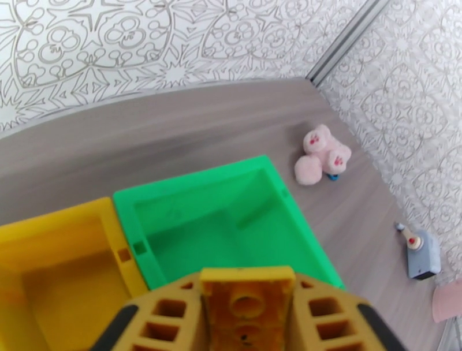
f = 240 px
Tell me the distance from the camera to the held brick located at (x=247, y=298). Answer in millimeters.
Roughly 69 millimetres.
